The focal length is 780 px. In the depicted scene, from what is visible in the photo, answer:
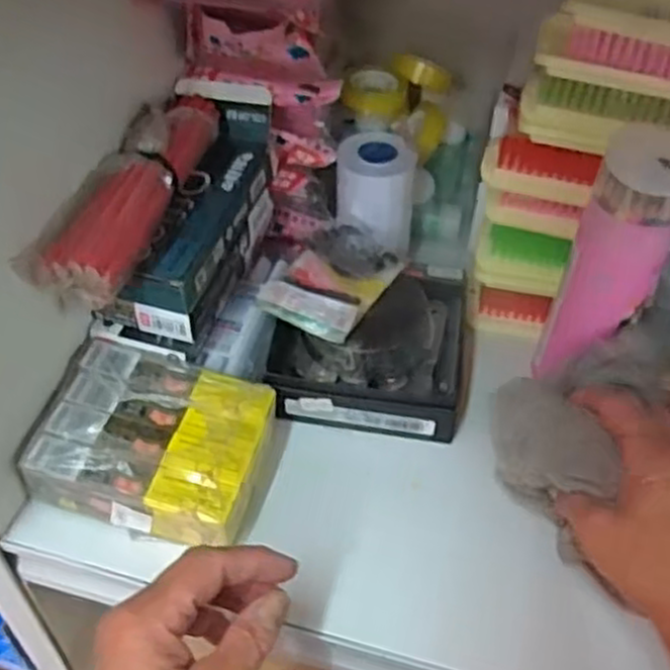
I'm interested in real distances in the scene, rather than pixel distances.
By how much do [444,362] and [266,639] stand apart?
247 millimetres

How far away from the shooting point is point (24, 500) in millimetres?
485

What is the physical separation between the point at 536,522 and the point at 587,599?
5.6cm

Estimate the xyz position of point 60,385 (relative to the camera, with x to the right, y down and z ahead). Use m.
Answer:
(-0.174, 0.032, 0.494)

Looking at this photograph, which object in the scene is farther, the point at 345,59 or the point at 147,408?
the point at 345,59

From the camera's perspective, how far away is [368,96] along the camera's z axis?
63.3 centimetres

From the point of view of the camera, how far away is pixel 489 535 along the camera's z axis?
19.45 inches

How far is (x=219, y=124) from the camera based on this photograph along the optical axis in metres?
0.560

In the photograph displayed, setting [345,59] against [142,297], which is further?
[345,59]

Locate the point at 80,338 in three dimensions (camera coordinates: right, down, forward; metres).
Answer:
(-0.169, 0.002, 0.515)

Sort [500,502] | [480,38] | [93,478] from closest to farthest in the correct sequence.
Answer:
[93,478] < [500,502] < [480,38]

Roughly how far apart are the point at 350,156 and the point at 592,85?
177 millimetres

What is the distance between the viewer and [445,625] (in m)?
0.452

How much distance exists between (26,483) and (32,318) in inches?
4.03

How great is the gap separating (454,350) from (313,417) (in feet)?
0.359

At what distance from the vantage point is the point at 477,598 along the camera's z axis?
46.6 cm

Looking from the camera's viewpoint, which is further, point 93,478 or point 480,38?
point 480,38

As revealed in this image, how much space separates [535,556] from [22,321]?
1.116 feet

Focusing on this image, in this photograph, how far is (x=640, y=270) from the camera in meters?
0.477

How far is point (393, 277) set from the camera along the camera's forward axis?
1.802ft

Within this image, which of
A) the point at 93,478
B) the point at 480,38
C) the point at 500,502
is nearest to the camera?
the point at 93,478

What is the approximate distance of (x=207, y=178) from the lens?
21.47 inches

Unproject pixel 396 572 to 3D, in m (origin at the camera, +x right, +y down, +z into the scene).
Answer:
(0.037, 0.143, 0.475)
